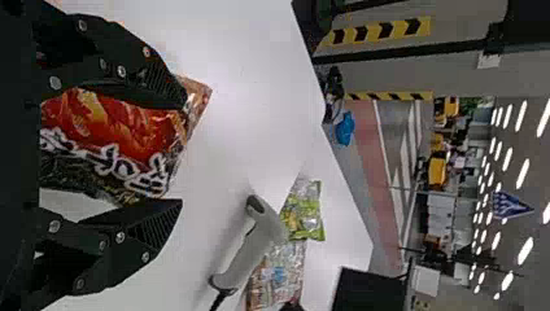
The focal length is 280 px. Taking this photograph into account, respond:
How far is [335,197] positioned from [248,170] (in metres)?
0.54

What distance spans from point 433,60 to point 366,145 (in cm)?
178.8

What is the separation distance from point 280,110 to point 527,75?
2.26m

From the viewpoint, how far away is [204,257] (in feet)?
1.40

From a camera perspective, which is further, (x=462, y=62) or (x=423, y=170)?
(x=423, y=170)

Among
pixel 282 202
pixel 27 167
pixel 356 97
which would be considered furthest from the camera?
pixel 356 97

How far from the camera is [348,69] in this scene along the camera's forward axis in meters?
2.53

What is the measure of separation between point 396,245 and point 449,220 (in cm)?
354.3

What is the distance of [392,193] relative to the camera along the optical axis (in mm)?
5397

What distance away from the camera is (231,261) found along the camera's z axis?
1.579 feet

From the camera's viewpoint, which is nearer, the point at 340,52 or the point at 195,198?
the point at 195,198

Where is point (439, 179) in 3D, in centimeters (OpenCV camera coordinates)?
(474.8, 73.5, 810.4)

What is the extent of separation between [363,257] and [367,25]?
68.81 inches

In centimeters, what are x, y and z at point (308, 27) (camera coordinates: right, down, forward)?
(25.5, -98.3, 217.6)

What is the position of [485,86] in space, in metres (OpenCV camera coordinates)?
(1.592, -0.516, 2.107)

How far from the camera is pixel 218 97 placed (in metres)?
0.42

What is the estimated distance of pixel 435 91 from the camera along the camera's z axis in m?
2.32

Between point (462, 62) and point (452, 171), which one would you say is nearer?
point (462, 62)

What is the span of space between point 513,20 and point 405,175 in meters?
5.71

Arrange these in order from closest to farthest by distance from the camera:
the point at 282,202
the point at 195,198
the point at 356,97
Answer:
1. the point at 195,198
2. the point at 282,202
3. the point at 356,97

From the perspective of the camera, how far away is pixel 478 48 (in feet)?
4.09

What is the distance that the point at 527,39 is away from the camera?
1.14 m

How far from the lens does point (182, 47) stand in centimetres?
35.8
